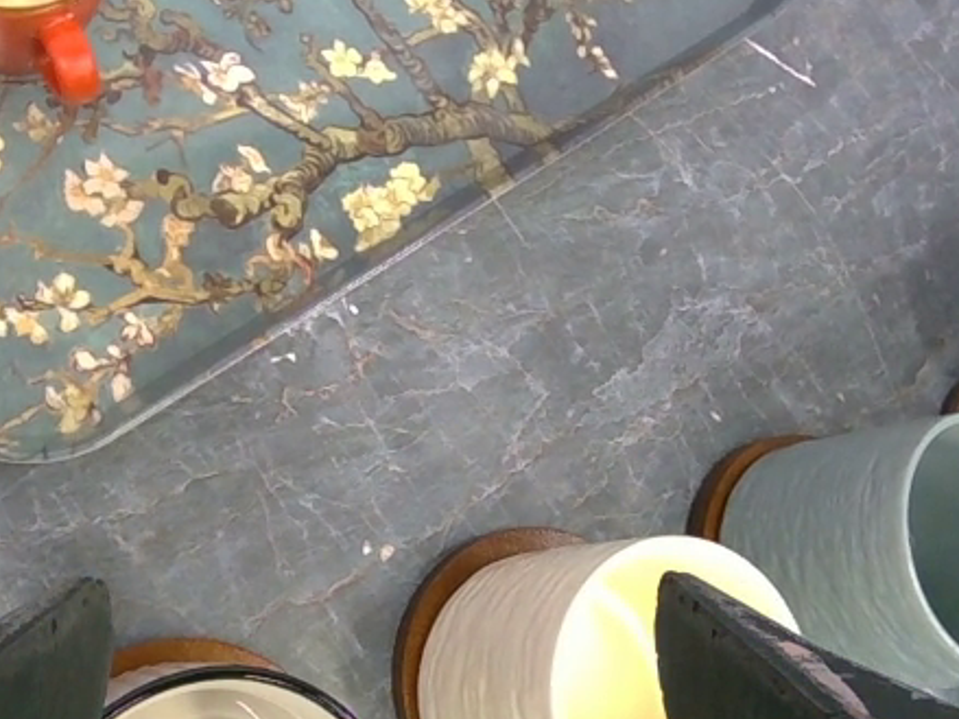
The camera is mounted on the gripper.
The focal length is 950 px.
Ignoring the half of the frame that the grey-green cup is in, which half remains to look at, left or right?
Answer: Left
Which way should I slide the crop box to centre the grey-green cup, left or right?
Answer: Right
